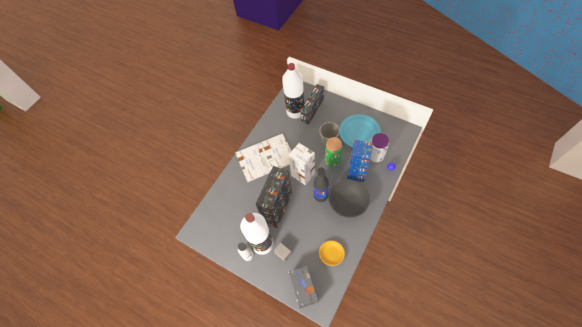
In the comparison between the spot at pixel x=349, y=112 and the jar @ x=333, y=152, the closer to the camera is the jar @ x=333, y=152.
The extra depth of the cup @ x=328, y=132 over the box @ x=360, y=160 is 0.25m.
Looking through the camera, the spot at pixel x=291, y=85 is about 1.49m away.
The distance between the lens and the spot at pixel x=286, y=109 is 1.68m.
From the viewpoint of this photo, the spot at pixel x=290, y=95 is 1.55m away.
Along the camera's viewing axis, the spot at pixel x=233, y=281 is 2.23m out.
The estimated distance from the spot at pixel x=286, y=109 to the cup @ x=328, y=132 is 0.23m.
